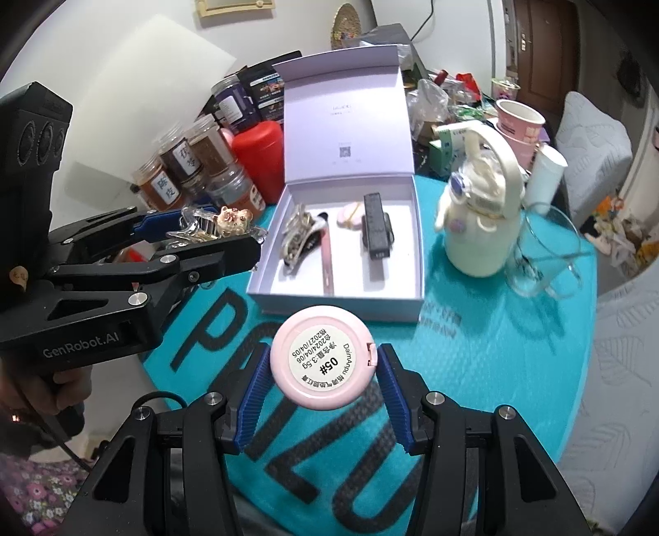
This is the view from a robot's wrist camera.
I'd like to know the width of the pink round compact.
4.7 centimetres
